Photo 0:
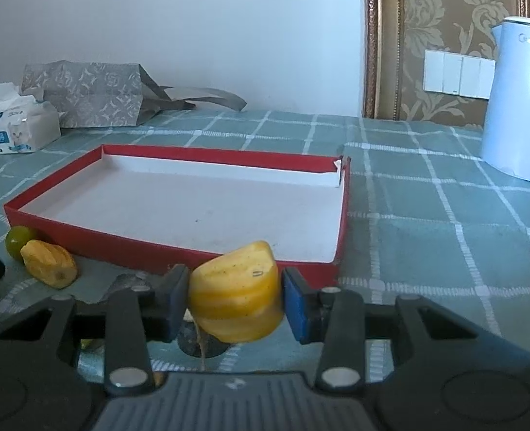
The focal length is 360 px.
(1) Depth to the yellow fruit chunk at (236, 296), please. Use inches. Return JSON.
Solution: {"result_in": 4.9}
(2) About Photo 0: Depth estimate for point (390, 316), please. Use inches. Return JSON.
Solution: {"result_in": 3.5}
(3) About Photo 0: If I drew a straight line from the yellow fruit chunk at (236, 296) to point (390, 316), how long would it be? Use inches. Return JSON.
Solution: {"result_in": 2.2}
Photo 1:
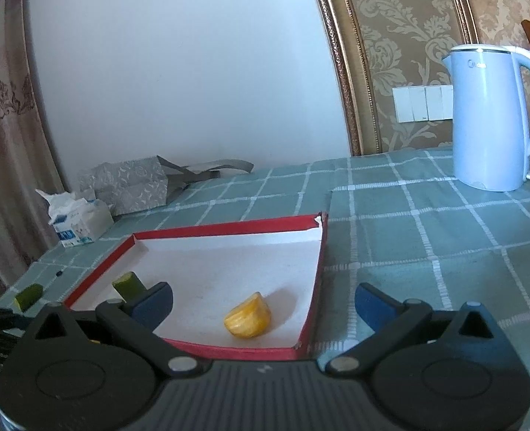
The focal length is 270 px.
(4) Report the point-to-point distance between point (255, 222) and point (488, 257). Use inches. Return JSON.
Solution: {"result_in": 11.6}
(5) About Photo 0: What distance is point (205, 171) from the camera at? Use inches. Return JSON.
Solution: {"result_in": 16.8}
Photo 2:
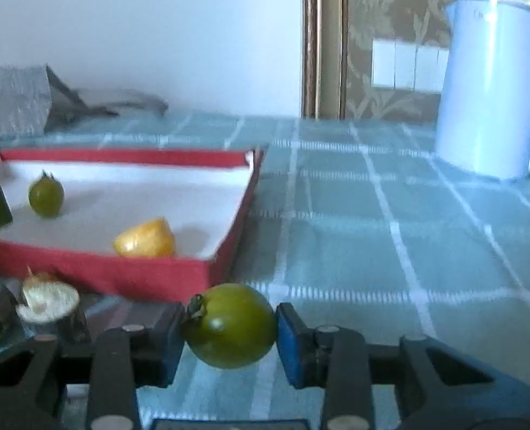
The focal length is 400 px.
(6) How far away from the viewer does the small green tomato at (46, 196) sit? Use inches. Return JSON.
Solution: {"result_in": 12.3}
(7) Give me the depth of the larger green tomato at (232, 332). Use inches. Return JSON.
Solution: {"result_in": 4.9}
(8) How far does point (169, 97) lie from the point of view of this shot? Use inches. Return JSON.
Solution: {"result_in": 33.4}
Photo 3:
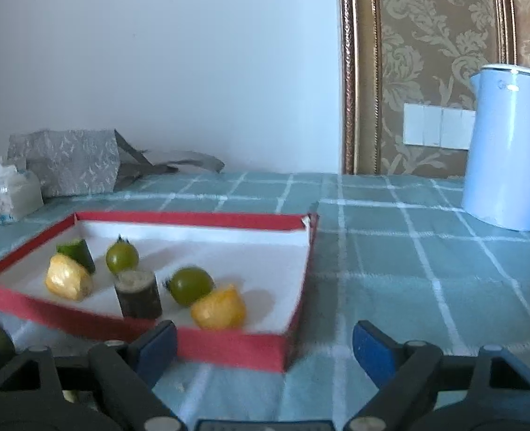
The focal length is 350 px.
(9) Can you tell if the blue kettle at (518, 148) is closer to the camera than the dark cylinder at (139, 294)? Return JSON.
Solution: {"result": false}
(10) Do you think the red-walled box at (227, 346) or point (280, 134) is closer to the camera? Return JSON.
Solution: {"result": "red-walled box at (227, 346)"}
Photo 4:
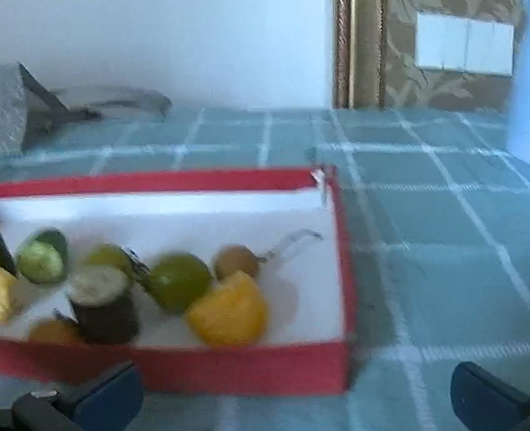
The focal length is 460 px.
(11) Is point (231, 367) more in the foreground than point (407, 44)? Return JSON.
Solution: {"result": true}
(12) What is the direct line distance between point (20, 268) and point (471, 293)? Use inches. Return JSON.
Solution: {"result_in": 11.3}
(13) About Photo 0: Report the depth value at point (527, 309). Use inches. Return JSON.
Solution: {"result_in": 8.8}
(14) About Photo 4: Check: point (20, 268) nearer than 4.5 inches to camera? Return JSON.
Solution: {"result": false}
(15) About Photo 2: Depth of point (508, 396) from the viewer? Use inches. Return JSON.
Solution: {"result_in": 2.3}
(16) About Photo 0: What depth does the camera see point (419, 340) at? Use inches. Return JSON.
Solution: {"result_in": 2.8}
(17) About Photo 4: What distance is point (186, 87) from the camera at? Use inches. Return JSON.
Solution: {"result_in": 32.0}
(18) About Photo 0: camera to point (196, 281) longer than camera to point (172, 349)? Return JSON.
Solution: {"result": false}
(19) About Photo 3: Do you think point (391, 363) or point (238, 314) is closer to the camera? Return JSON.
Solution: {"result": "point (391, 363)"}
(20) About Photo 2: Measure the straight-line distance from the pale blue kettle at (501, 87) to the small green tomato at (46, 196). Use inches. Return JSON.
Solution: {"result_in": 20.4}
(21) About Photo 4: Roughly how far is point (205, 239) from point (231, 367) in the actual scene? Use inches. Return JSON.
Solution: {"result_in": 5.8}
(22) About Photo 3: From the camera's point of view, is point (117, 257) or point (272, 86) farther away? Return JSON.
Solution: {"result": "point (272, 86)"}
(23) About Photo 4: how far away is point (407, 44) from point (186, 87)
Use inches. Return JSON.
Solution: {"result_in": 15.2}
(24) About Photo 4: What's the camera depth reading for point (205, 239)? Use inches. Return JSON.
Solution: {"result_in": 13.0}
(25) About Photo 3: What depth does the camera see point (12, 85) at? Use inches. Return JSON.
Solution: {"result_in": 35.0}
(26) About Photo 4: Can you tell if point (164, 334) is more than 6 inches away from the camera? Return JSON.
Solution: {"result": true}
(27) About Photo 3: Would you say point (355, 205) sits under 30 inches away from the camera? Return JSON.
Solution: {"result": true}
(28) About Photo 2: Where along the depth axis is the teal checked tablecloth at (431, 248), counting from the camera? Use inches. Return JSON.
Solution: {"result_in": 11.7}
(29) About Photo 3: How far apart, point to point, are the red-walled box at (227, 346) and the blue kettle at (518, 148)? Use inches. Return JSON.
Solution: {"result_in": 17.9}
